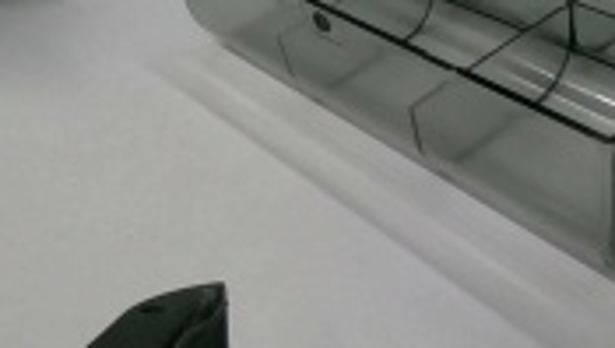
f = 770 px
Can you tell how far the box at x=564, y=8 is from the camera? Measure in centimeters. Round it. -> 21
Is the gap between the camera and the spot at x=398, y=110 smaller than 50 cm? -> Yes
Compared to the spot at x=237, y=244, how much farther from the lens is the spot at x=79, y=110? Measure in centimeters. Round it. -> 7
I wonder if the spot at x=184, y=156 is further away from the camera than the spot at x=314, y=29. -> Yes
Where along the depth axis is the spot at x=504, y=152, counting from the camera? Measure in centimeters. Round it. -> 17
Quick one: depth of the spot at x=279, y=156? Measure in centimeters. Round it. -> 24
